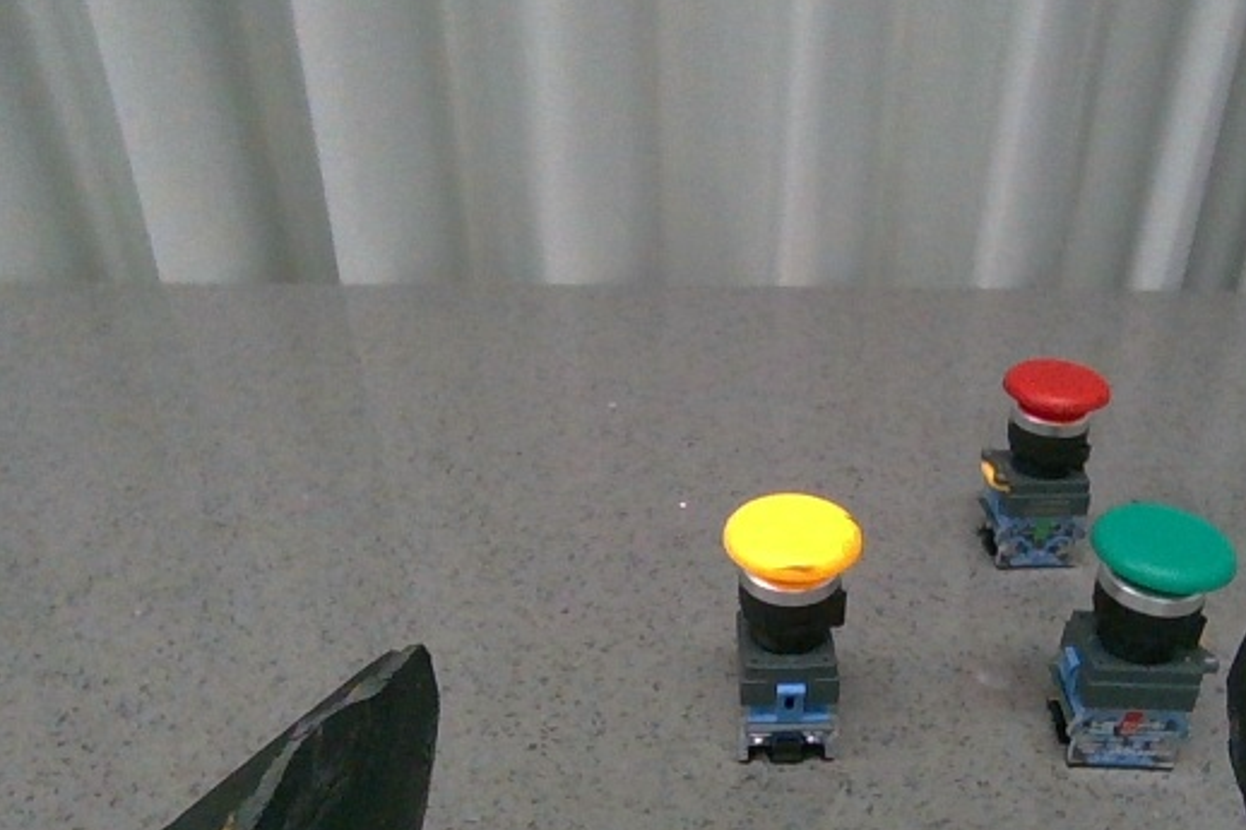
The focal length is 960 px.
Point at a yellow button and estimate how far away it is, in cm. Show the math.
Location: (790, 537)
Edge pixels: (725, 540), (862, 540)
Apparent span = 862 - 725 = 137 px
Actual span ~ 3.8 cm
Depth = focal length * actual span / apparent span = 960 * 3.8 / 137 = 26.6 cm
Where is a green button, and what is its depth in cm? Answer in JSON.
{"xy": [1165, 549], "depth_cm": 25.2}
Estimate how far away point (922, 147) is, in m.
0.635
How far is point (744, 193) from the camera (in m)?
0.654
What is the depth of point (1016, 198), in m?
0.639
